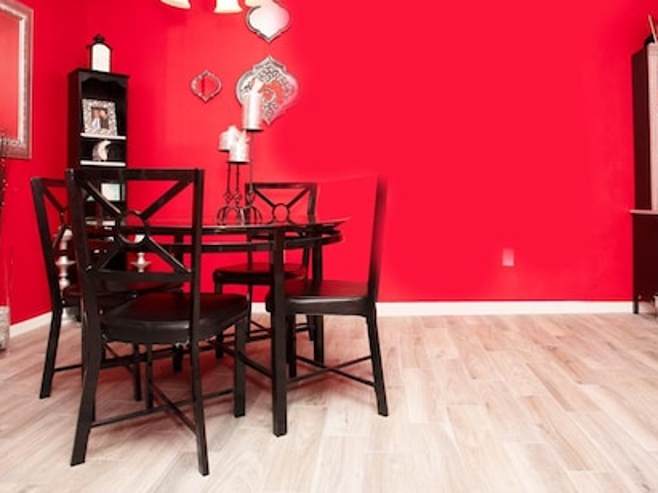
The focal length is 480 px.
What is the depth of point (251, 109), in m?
2.017
